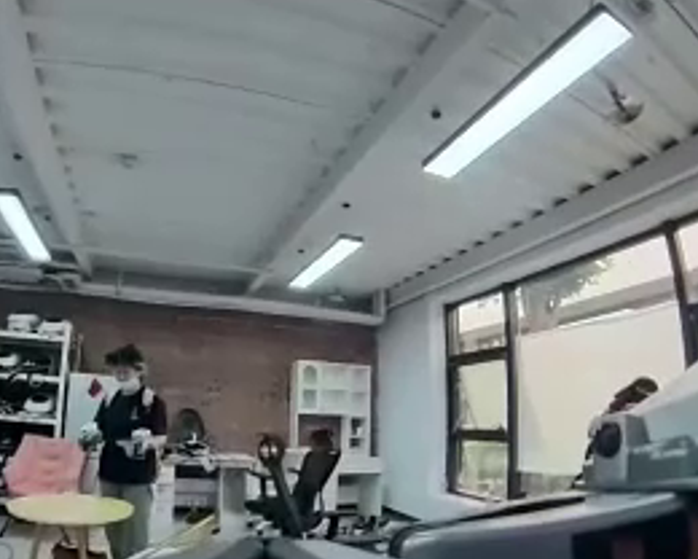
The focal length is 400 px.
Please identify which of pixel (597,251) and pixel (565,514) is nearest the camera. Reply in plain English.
Pixel (565,514).
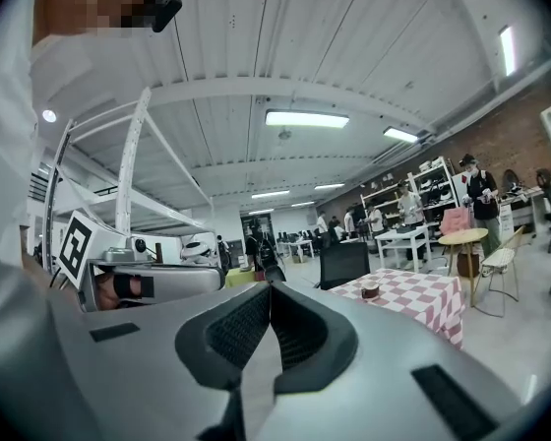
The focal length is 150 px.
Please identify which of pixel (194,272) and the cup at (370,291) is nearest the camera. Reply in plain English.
Pixel (194,272).
